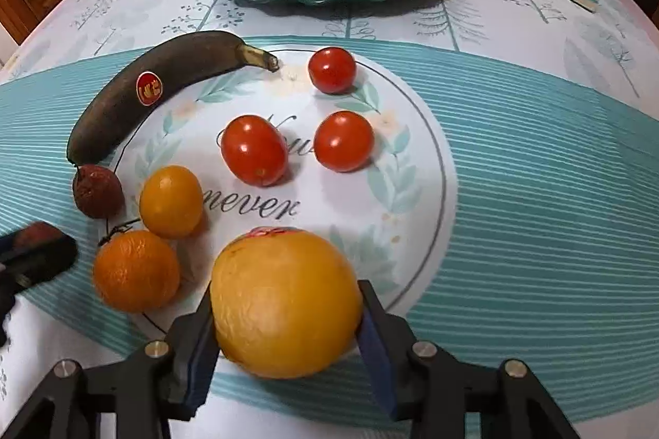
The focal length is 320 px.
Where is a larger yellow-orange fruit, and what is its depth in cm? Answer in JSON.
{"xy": [286, 296], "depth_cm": 8.8}
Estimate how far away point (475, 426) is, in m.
0.096
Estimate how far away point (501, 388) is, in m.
0.058
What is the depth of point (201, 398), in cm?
7.3
